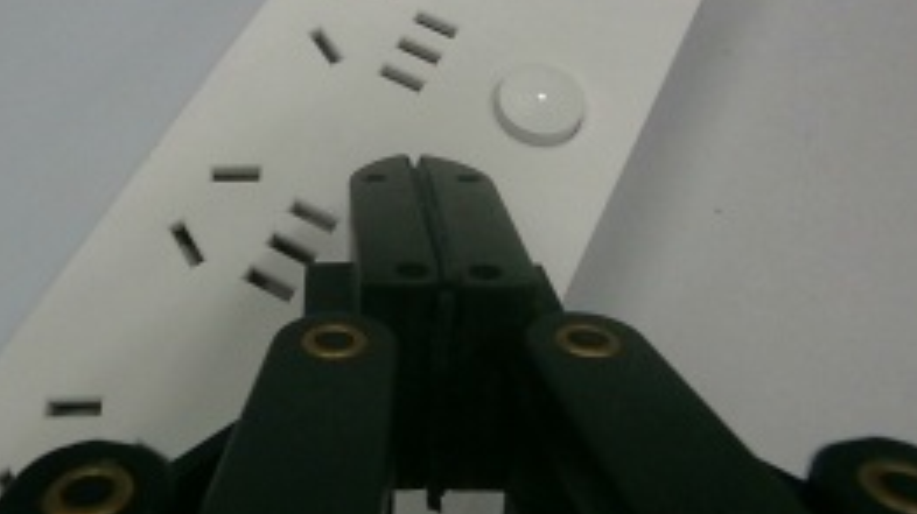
How wide is the round white switch button where the fingers would close on it in metres?
0.015 metres
